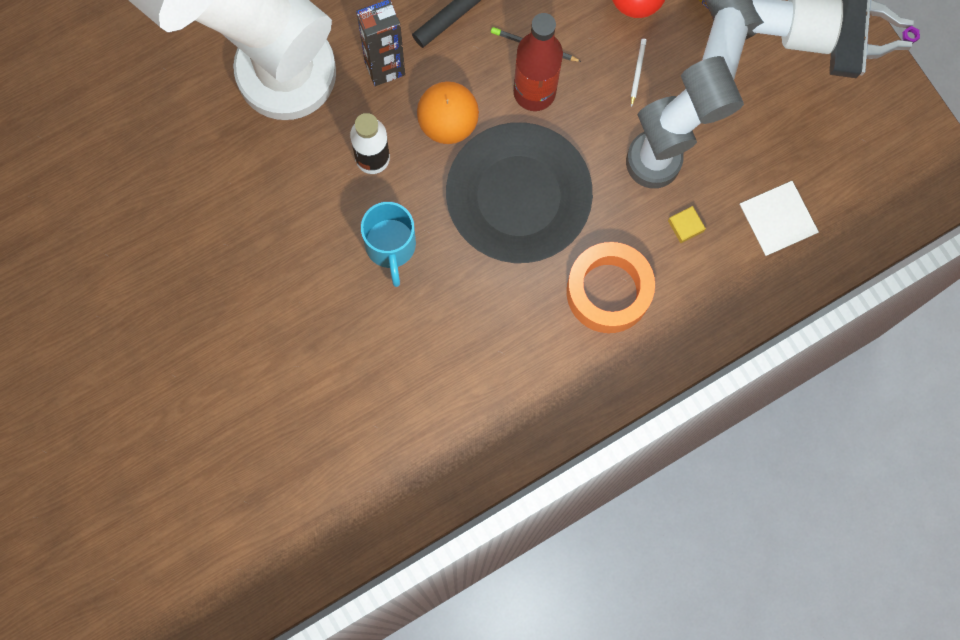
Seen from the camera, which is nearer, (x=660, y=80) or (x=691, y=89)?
(x=691, y=89)

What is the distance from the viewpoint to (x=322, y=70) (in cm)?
205.2

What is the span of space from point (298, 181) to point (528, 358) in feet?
1.307

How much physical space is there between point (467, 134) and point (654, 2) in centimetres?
31.7

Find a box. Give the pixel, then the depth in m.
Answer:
[381,42], 1.948 m

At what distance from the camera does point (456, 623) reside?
8.900 feet

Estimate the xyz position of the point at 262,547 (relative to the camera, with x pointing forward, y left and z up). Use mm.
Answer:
(1951, 283, -296)

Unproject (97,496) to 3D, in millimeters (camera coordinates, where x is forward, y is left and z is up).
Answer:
(1962, 500, -231)

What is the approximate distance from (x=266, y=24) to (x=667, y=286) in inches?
25.21

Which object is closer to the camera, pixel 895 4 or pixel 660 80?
pixel 660 80

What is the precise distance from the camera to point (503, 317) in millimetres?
2019

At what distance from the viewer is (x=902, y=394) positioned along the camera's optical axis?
9.223 feet

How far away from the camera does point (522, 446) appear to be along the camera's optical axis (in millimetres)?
1983

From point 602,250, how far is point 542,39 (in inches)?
11.67

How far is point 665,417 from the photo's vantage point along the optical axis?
1.616m

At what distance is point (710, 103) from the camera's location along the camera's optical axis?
1810mm

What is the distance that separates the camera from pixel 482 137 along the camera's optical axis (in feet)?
6.730

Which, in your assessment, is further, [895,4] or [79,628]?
[895,4]

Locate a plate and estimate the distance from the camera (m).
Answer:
(519, 192), 2.052 m
